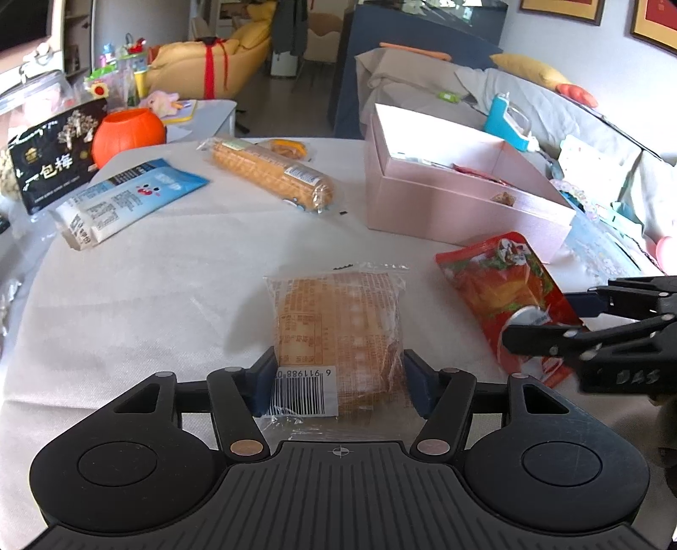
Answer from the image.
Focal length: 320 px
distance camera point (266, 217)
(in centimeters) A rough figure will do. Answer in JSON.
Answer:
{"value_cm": 26}
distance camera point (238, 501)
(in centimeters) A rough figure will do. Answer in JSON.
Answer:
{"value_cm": 4}
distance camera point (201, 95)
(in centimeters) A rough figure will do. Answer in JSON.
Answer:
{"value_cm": 141}
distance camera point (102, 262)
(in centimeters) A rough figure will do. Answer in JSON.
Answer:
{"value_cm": 19}
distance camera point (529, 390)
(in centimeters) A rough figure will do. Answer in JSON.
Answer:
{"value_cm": 8}
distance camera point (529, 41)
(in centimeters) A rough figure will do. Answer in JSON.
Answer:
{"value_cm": 123}
